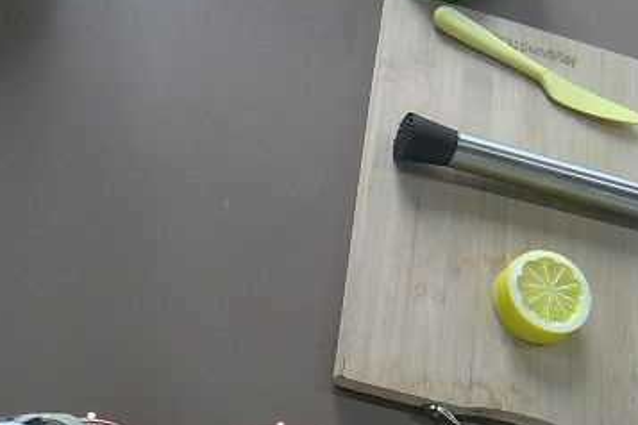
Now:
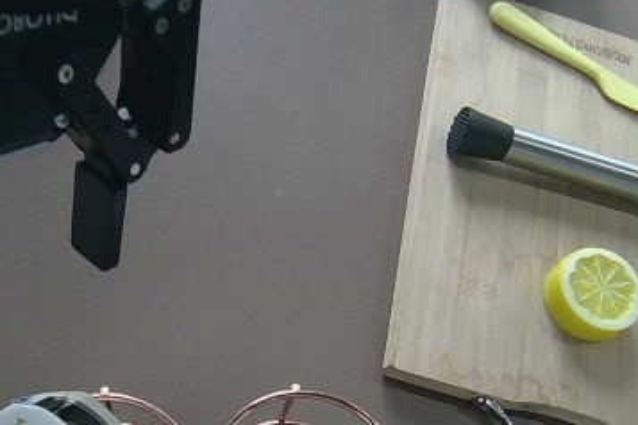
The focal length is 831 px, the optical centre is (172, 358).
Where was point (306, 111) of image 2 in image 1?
[252, 121]
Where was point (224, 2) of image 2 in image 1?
[167, 13]
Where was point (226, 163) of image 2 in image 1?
[171, 175]
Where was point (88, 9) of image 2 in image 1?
moved
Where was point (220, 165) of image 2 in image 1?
[166, 177]
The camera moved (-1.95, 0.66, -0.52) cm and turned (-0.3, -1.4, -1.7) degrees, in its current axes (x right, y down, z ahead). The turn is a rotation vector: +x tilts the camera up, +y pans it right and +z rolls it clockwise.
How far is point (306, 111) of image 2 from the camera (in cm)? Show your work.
Same point in image 1: (252, 121)
Lens distortion: small
Corrected for the turn = (252, 121) rotated by (0.3, 1.4, 1.7) degrees = (280, 118)
Disparity in x = 280 - 306 = -26 px
Pixels from centre = 280 - 172 = 108 px
Depth = (focal length × move right - pixels from centre × move ahead) / disparity = (831 × (-1.95) - 108 × (-0.52)) / (-26) = (-1620.45 - (-56.16)) / (-26) = -1564.29 / (-26) = 60.2 cm
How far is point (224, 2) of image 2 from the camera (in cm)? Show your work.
Same point in image 1: (167, 13)
Lens distortion: small
Corrected for the turn = (167, 13) rotated by (0.3, 1.4, 1.7) degrees = (198, 8)
Disparity in x = 198 - 224 = -26 px
Pixels from centre = 198 - 172 = 26 px
Depth = (focal length × move right - pixels from centre × move ahead) / disparity = (831 × (-1.95) - 26 × (-0.52)) / (-26) = (-1620.45 - (-13.52)) / (-26) = -1606.93 / (-26) = 61.8 cm
